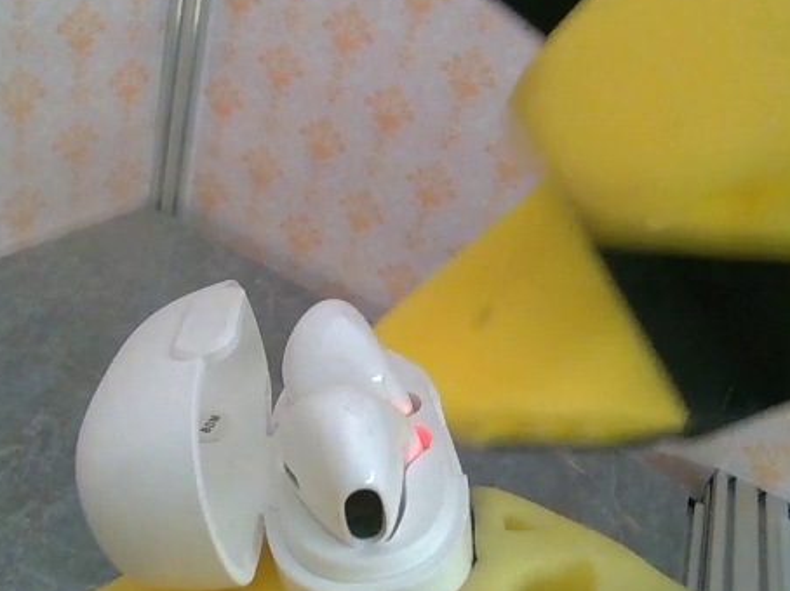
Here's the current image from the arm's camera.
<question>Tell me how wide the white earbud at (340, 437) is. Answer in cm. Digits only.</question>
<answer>1.2</answer>
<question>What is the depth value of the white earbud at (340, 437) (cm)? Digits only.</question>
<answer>6.3</answer>
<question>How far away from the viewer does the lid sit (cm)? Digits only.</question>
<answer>6.1</answer>
